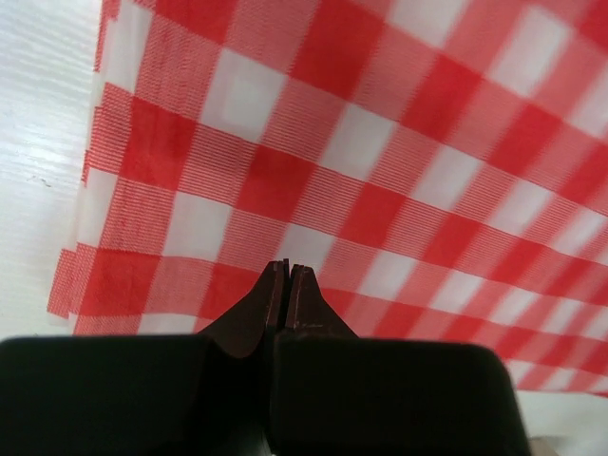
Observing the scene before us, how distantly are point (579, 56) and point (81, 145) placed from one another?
0.22m

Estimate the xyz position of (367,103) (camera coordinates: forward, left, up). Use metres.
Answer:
(0.158, -0.027, 0.054)

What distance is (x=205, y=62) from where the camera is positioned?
13.5 cm

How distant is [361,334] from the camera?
0.24m

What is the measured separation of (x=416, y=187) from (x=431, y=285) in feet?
0.24

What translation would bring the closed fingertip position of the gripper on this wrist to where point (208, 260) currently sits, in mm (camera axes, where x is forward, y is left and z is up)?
(34, 41, 2)

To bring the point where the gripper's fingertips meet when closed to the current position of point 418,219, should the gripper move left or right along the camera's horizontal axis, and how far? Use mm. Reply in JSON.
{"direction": "right", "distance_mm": 68}

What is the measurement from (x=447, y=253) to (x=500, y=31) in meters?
0.12

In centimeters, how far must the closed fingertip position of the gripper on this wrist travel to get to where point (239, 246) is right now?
4.5

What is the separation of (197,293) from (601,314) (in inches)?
12.27

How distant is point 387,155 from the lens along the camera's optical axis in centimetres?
17.5

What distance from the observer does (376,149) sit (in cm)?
17.2

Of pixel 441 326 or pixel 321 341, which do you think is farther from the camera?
pixel 441 326

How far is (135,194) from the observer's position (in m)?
0.16

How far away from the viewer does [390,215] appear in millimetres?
195

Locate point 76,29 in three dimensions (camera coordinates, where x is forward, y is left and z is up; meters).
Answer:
(0.128, 0.079, 0.070)

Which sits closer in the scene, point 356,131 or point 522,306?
point 356,131

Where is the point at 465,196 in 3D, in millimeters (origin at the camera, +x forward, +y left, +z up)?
(197, -85, 19)

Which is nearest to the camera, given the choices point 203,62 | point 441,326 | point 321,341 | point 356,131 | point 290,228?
point 321,341

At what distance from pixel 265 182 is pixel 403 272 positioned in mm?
101

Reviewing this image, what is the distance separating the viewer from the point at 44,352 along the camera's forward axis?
0.03m

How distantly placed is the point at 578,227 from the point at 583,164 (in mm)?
46

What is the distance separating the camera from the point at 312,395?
0.102 ft

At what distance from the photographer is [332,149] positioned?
167 mm

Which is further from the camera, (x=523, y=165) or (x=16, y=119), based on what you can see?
(x=523, y=165)

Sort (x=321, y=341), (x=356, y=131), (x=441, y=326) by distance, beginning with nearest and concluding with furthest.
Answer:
(x=321, y=341) → (x=356, y=131) → (x=441, y=326)

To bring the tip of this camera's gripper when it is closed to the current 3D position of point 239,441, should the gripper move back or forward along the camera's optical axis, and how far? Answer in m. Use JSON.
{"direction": "back", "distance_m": 0.083}
